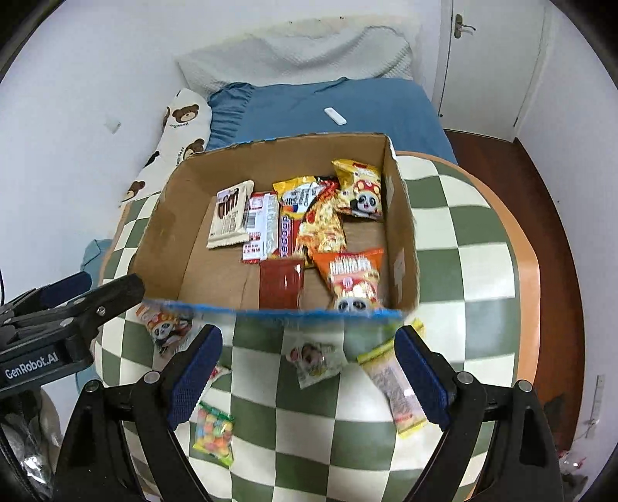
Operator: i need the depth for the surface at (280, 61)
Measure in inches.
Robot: about 40.9 inches
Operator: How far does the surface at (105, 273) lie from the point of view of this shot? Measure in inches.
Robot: about 15.8 inches
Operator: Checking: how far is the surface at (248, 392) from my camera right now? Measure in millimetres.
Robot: about 278 millimetres
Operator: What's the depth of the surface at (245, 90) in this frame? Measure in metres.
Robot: about 1.157 metres
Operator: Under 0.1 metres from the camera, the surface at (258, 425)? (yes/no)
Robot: no
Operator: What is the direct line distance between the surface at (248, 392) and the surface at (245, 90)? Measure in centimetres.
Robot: about 154.0 centimetres
